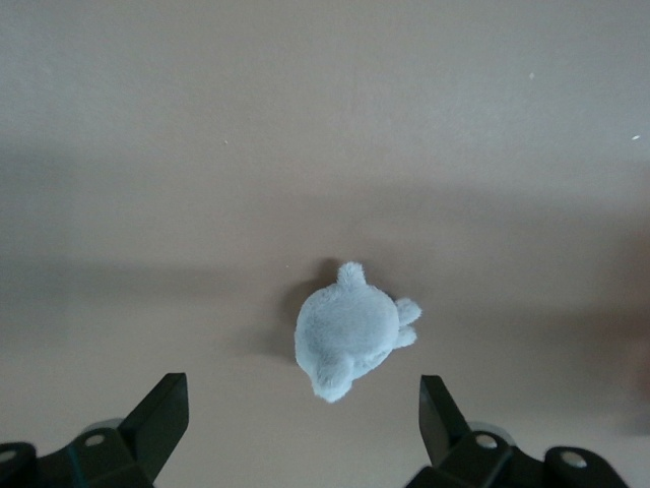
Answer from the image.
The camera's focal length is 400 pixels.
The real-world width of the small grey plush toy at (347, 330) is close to 9.2 cm.
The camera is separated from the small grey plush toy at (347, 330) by 29.8 cm.
